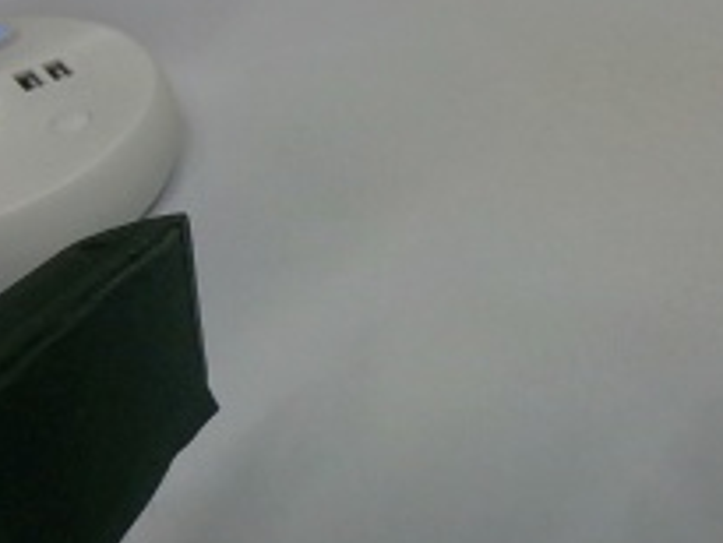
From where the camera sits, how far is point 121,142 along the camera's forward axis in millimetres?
226

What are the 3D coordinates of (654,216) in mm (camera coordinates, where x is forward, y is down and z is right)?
(221, -16, 89)

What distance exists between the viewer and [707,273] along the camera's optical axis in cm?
20.4

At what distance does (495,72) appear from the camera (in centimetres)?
28.4

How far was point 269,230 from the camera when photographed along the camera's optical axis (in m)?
0.236

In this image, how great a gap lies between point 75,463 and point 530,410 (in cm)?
12.6

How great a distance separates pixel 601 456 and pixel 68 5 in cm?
29.7

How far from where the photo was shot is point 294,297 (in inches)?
8.50

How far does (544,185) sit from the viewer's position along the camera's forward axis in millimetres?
237

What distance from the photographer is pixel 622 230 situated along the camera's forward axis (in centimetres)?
21.9

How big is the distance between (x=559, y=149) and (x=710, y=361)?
0.306 ft

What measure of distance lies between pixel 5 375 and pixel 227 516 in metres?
0.115

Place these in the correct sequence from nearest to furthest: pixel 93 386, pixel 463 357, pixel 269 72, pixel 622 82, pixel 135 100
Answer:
1. pixel 93 386
2. pixel 463 357
3. pixel 135 100
4. pixel 622 82
5. pixel 269 72

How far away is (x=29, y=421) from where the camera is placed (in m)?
0.070

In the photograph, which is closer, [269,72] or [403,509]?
[403,509]

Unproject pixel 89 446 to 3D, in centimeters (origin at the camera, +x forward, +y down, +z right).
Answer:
(7.7, 1.6, -2.4)

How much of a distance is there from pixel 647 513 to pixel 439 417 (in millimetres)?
52

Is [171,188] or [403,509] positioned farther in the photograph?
[171,188]

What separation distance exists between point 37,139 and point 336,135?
89 mm

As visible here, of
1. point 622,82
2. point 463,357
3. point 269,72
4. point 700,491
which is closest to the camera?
point 700,491

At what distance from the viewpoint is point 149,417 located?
8.5 cm

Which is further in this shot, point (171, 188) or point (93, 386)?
point (171, 188)

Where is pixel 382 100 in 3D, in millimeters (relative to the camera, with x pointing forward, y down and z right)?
(277, -62, 8)
